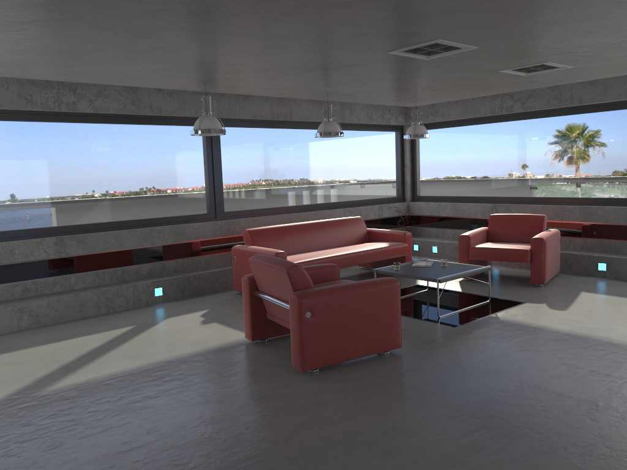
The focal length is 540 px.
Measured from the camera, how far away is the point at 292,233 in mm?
7803

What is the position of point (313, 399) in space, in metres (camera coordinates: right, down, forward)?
(0.00, 1.18, 3.90)

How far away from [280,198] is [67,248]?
3395 millimetres

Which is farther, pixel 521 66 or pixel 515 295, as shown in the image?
pixel 515 295

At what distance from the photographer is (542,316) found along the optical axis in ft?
19.1

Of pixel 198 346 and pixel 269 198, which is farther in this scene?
pixel 269 198

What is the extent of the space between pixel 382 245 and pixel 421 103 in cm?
247

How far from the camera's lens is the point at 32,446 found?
3368 millimetres

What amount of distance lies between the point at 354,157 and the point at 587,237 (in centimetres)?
404

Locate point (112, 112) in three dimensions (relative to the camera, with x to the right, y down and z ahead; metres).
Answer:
(-2.54, -1.54, 6.86)

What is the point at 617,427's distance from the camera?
3326mm

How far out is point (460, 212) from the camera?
9.77 meters

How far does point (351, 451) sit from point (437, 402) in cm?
90

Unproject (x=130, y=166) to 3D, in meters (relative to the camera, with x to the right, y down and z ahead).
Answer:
(-2.43, -0.91, 7.21)

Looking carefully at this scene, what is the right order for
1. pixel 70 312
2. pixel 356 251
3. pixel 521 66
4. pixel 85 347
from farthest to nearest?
pixel 356 251 > pixel 70 312 > pixel 521 66 > pixel 85 347

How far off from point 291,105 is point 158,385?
5539 mm

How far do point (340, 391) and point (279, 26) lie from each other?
2660mm

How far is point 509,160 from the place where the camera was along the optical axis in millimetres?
9149

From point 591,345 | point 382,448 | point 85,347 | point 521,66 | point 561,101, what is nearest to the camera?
point 382,448

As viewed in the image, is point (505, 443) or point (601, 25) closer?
point (505, 443)

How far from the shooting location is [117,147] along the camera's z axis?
708 centimetres

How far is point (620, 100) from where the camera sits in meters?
7.58

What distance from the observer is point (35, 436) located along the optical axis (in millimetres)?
3499
